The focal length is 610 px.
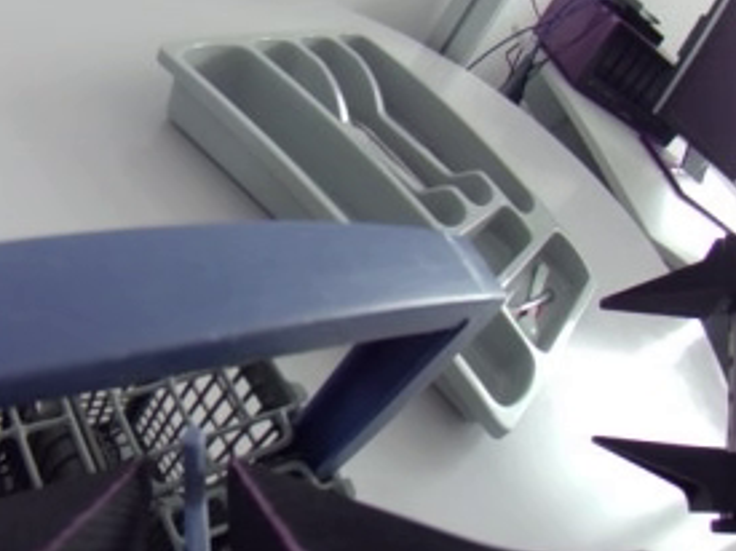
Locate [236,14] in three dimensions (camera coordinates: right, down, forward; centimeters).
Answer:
(-13.6, -30.3, 64.5)

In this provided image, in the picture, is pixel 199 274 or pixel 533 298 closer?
pixel 199 274

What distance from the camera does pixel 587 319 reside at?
0.587 m

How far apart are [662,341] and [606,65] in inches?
30.65

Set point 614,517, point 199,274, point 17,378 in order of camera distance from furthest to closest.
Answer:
point 614,517, point 199,274, point 17,378

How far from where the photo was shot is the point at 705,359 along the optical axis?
2.368 feet

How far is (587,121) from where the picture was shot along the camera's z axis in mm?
1131

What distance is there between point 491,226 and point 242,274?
498 millimetres

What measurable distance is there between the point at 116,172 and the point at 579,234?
54.7 centimetres

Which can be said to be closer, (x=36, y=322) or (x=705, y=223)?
(x=36, y=322)

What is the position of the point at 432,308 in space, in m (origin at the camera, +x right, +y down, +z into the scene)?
(0.010, 0.005, 0.093)

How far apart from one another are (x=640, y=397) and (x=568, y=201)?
0.982ft

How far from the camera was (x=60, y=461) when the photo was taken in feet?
0.424

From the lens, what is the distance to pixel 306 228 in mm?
83

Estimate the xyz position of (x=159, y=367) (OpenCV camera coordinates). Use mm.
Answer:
(-21, 9, 58)

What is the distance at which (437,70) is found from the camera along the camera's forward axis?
2.756 ft

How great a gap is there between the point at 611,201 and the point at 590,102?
49.5cm

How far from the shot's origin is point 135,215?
1.187ft

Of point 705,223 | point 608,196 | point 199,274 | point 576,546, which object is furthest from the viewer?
point 705,223

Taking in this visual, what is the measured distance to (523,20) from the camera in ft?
4.721

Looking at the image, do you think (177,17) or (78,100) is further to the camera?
(177,17)

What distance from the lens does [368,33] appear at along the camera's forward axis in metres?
0.807

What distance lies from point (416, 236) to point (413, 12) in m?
1.275
